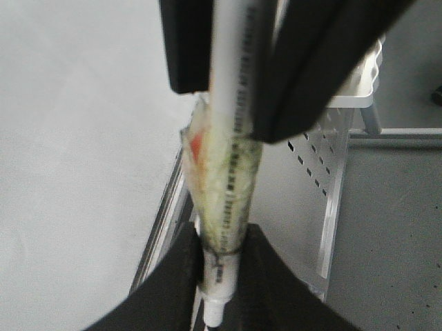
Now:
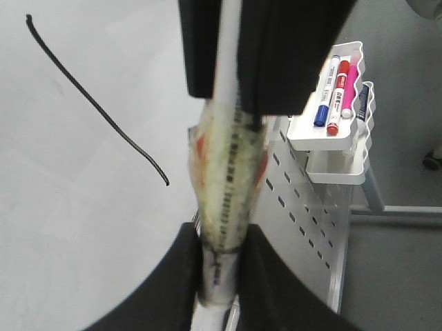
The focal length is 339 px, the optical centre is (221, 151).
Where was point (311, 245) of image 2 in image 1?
[309, 174]
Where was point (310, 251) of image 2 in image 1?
[308, 180]
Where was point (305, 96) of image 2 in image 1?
moved
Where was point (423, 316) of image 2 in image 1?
[412, 234]
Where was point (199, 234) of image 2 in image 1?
on the gripper
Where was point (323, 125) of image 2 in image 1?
hidden
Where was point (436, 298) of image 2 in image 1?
[427, 217]
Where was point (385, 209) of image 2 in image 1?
[382, 132]
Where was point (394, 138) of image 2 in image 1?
[396, 55]
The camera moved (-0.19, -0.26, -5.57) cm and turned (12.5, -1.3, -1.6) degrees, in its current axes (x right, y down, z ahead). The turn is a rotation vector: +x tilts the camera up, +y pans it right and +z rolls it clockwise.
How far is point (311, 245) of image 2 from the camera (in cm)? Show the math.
Same point in image 1: (309, 174)
Lens distortion: small
With the camera's turn undone = (309, 174) rotated by (-12.5, 1.3, 1.6) degrees = (319, 254)
Parallax in y = 254 - 245 = 9 px, too small to triangulate
Depth by eye ≈ 54.1 cm
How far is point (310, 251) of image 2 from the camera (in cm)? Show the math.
Same point in image 1: (308, 180)
Lens distortion: small
With the camera's turn undone = (308, 180) rotated by (-12.5, 1.3, 1.6) degrees = (318, 260)
Parallax in y = 260 - 251 = 9 px, too small to triangulate
Depth by eye ≈ 53.1 cm
